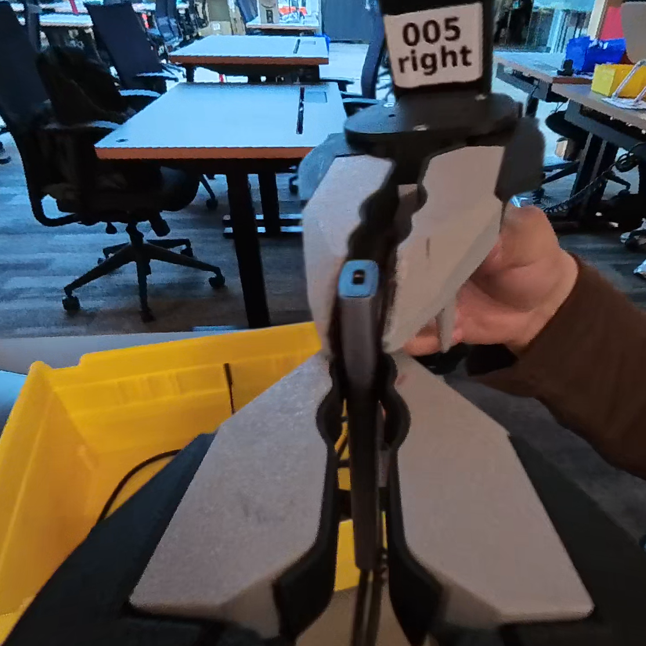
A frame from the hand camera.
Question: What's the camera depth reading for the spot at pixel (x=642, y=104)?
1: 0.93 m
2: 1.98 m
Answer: 2

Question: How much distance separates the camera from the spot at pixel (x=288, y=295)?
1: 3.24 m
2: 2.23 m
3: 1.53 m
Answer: 2

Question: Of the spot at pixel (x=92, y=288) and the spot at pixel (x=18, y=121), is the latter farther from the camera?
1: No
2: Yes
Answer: 1

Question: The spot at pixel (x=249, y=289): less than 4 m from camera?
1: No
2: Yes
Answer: 2

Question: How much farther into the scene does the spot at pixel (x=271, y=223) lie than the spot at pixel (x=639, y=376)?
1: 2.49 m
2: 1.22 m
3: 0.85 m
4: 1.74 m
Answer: 1

